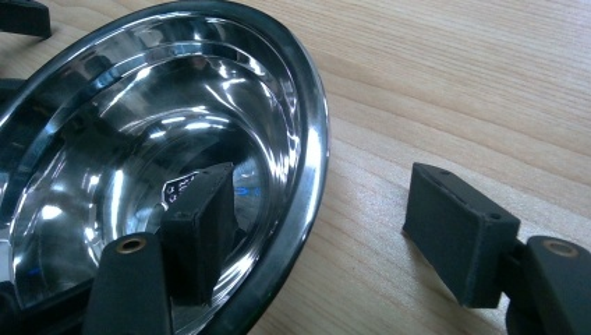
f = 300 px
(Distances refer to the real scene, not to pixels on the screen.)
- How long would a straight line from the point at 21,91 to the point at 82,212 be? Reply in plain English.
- In the real scene, the point at 21,91 and the point at 82,212 are separated by 5.8 cm, point to point.
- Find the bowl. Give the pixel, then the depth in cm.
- 173,152, 12.3 cm
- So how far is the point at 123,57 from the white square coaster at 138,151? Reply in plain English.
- This photo doesn't show any white square coaster.
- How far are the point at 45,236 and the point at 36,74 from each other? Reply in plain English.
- Between the point at 45,236 and the point at 36,74, the distance is 6.8 cm.
